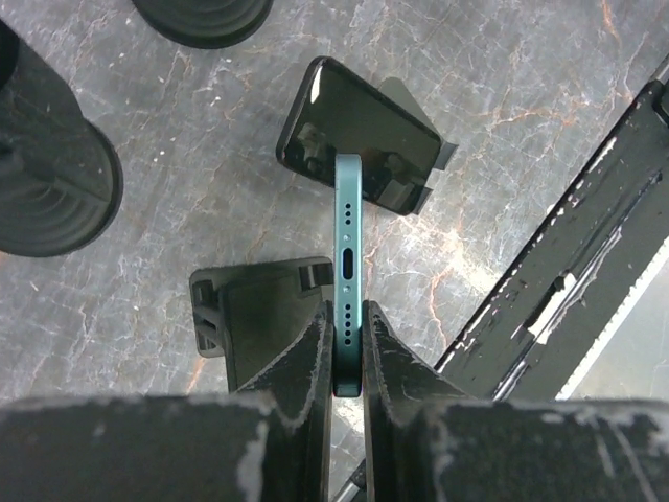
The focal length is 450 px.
**Depth estimate for the surface at (205, 75), please. Answer in a sentence.**
The estimated depth of the surface at (205, 75) from the camera is 36.0cm.

**depth of the surface at (58, 20)
Answer in a sentence.**
The photo places the surface at (58, 20) at a depth of 34.1cm.

**How far apart, point to point, are the surface at (372, 226) and the surface at (223, 98)? Answer in a sentence.**
distance from the surface at (372, 226) to the surface at (223, 98) is roughly 15.8cm

**Camera-to-surface at (223, 98) range? Answer in a sentence.**
The surface at (223, 98) lies at roughly 36.3cm from the camera.

**please estimate depth for the surface at (581, 93)
Answer in a sentence.**
From the lens, the surface at (581, 93) is about 41.8cm away.

**What is the distance between the camera and the surface at (169, 304)? Answer in a sentence.**
The surface at (169, 304) lies at roughly 36.2cm from the camera.

